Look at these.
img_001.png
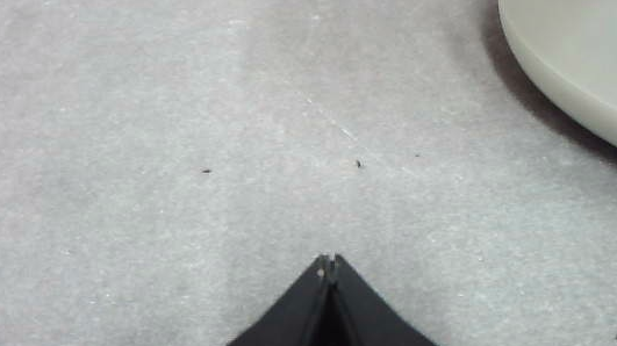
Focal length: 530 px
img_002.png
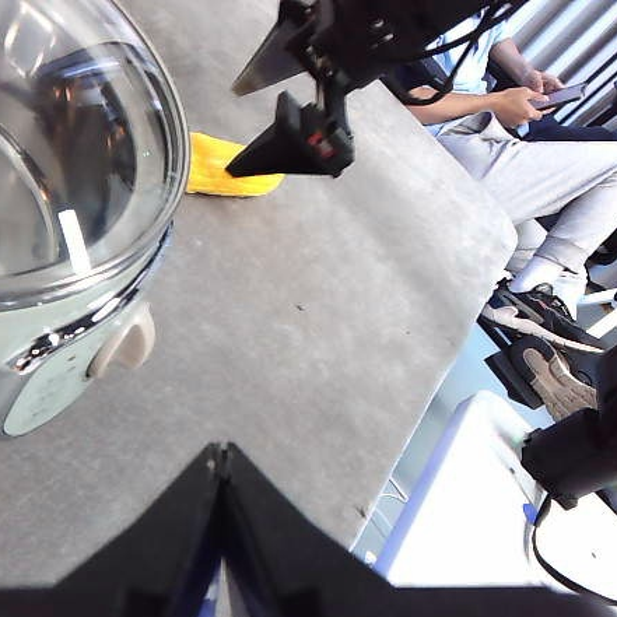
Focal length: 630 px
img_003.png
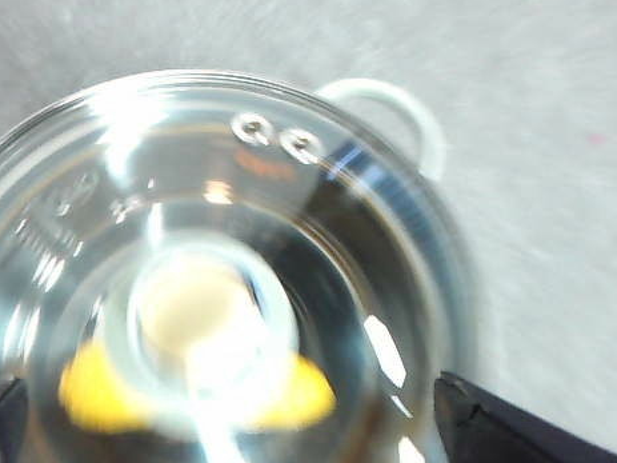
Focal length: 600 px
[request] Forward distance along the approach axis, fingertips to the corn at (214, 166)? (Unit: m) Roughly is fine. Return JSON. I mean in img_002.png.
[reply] {"answer_m": 0.39}
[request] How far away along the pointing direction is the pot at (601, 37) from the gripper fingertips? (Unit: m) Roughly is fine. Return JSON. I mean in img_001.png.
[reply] {"answer_m": 0.09}
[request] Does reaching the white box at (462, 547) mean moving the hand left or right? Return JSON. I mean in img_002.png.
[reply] {"answer": "right"}
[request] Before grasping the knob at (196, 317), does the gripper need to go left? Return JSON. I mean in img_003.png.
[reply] {"answer": true}
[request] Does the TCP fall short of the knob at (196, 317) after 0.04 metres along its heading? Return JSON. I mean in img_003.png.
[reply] {"answer": true}
